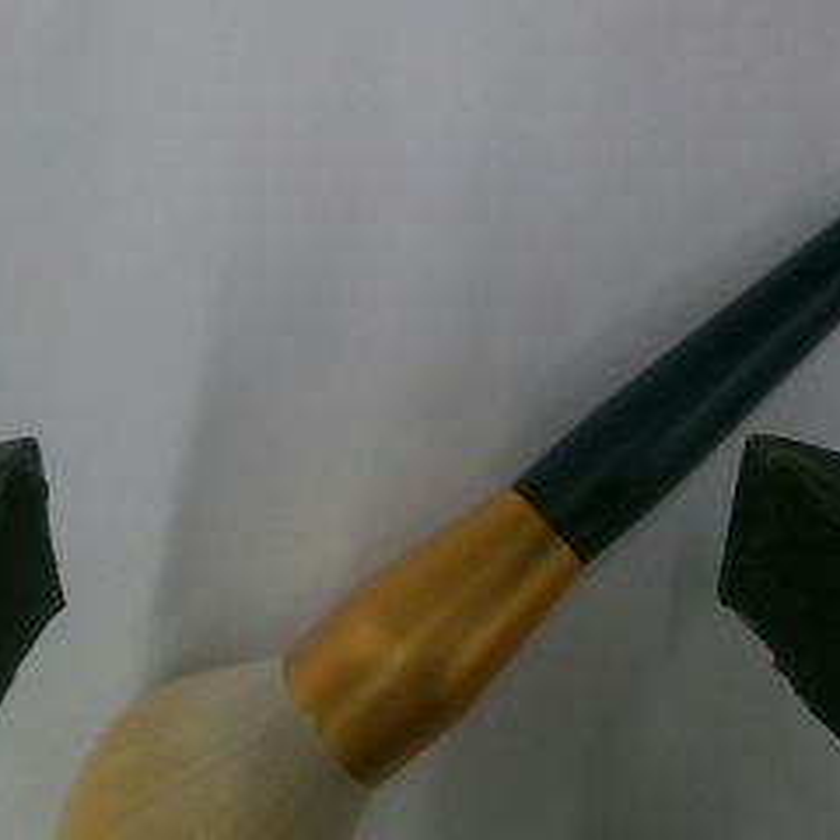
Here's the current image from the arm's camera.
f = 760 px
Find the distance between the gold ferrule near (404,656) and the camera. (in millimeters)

Roughly 113 mm

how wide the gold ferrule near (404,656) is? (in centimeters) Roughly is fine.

Roughly 2 cm

